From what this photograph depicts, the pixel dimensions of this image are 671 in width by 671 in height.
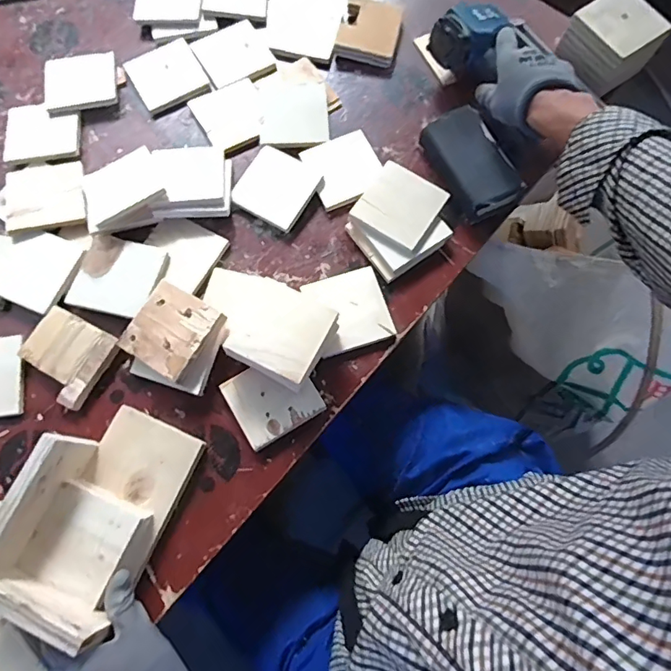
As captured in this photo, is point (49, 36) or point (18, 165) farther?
point (49, 36)

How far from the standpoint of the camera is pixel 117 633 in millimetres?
446

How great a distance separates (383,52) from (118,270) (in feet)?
1.504

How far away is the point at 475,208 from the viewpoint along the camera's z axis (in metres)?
0.592

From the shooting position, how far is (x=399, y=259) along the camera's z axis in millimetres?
584

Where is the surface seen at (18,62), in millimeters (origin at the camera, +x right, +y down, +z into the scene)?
(-438, -376, 679)

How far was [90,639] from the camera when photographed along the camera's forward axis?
0.419 m

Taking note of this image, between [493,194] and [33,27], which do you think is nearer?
[493,194]

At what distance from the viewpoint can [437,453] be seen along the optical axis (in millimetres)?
603

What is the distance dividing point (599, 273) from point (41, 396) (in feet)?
2.290

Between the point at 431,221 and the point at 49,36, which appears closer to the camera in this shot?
the point at 431,221

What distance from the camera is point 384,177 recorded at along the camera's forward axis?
610 millimetres

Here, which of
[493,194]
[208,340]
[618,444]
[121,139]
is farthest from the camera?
[618,444]

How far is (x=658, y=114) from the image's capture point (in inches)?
58.49

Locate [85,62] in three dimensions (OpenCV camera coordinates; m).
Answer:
(-0.339, -0.371, 0.668)

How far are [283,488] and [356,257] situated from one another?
393mm

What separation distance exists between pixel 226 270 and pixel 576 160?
0.395 m

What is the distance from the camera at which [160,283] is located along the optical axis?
0.559 m

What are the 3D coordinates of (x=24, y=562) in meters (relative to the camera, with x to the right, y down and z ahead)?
(-0.294, 0.214, 0.465)

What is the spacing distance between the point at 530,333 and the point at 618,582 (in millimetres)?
465

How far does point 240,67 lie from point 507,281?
465 mm

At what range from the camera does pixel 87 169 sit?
0.634 m

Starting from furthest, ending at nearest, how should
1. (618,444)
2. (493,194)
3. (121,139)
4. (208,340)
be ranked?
(618,444) → (121,139) → (493,194) → (208,340)
